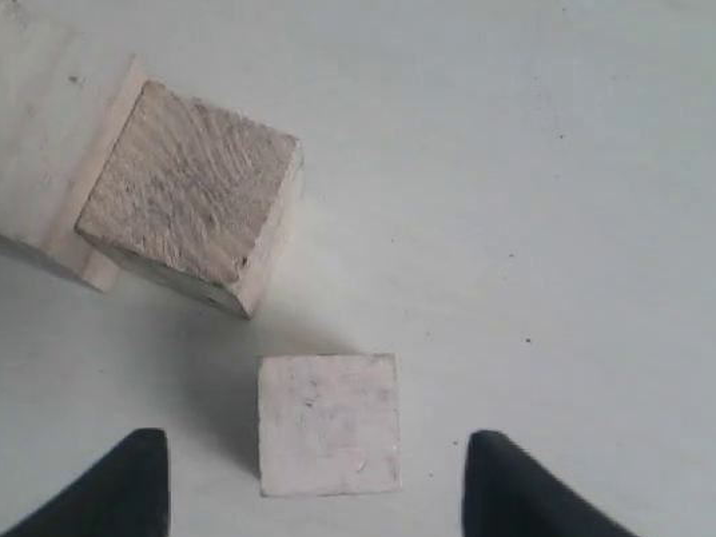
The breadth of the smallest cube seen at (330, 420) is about 3.8 cm.
